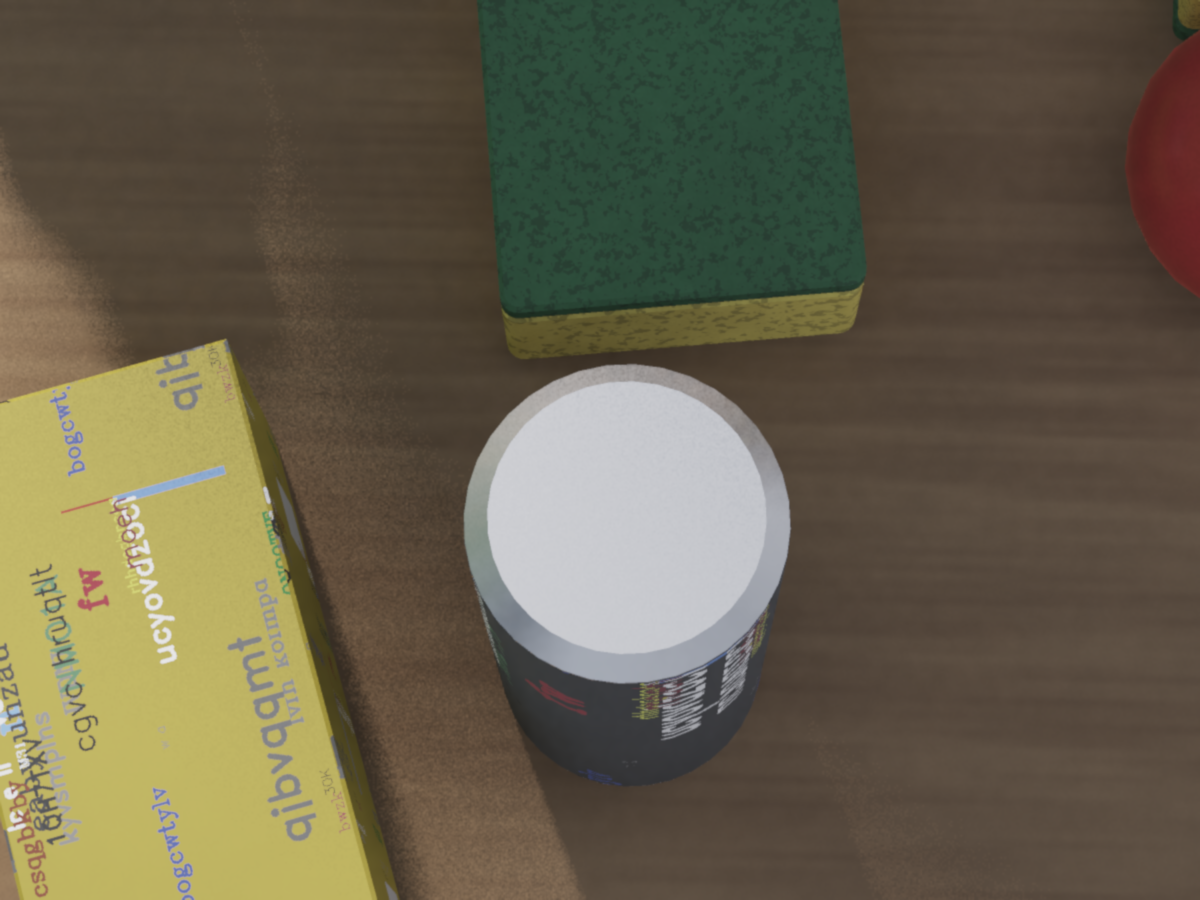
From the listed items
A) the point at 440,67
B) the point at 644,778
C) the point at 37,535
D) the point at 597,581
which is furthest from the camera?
the point at 440,67

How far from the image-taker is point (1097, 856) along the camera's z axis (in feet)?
1.951

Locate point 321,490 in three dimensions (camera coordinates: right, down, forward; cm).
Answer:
(-5.8, 0.8, 61.5)

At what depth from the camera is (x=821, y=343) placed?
62.1 cm

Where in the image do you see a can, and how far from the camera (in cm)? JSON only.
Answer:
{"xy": [628, 568], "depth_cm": 47.4}

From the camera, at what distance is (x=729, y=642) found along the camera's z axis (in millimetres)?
474

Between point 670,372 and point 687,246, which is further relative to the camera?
point 687,246

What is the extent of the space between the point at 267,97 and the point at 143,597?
0.476ft

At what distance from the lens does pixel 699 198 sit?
1.939ft

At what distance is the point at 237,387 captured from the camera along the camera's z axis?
54.4 centimetres

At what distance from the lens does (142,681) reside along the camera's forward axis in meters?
0.531

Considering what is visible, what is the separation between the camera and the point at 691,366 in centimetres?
62.1

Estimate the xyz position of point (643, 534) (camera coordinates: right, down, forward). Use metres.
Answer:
(0.007, 0.014, 0.475)

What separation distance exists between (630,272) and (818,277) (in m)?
0.037

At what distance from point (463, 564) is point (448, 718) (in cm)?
3.2

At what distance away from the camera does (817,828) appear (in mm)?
597

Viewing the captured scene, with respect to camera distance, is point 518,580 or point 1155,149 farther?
point 1155,149

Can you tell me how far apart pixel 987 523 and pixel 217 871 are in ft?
0.599
